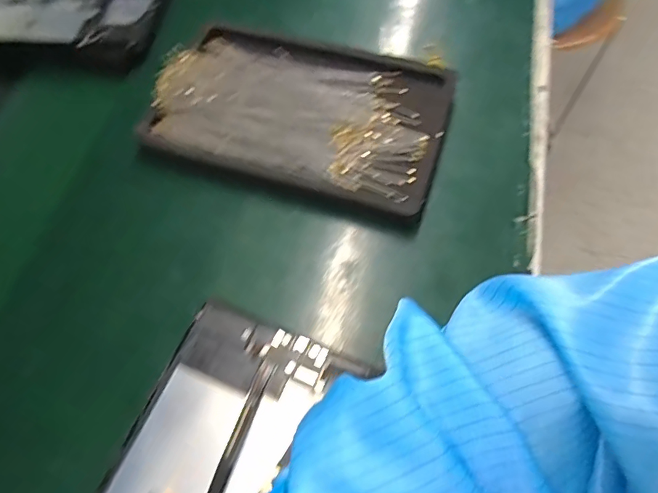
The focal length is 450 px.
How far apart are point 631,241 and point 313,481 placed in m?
1.299

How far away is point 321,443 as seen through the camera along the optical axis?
0.170 m

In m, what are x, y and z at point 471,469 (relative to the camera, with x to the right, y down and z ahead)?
(0.053, 0.083, 0.169)

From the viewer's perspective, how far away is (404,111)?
1.284 ft

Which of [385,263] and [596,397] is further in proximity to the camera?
[385,263]

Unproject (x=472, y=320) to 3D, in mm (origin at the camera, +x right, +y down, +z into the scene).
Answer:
(66, 34, 209)

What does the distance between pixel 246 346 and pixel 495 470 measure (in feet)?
0.561

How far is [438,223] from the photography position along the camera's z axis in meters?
0.361

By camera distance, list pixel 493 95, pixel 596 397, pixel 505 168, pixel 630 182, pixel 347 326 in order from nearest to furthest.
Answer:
1. pixel 596 397
2. pixel 347 326
3. pixel 505 168
4. pixel 493 95
5. pixel 630 182

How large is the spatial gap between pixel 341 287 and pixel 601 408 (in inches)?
7.86

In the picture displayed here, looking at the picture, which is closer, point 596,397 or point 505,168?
point 596,397

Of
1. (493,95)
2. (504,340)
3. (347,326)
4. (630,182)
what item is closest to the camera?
(504,340)

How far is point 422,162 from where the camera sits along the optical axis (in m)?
0.369

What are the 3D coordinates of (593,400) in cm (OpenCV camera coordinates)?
(9.6, 5.6, 16.4)

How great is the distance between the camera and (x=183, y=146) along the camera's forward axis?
37.7 cm

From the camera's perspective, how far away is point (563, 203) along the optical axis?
1230mm

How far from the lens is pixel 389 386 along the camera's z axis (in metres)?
0.163

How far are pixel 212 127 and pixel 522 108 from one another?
275mm

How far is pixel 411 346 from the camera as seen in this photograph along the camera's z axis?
193mm

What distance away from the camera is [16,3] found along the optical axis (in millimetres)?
461

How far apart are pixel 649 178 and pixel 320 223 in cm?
129.7

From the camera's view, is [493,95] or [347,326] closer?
[347,326]

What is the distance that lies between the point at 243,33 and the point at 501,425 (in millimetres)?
396
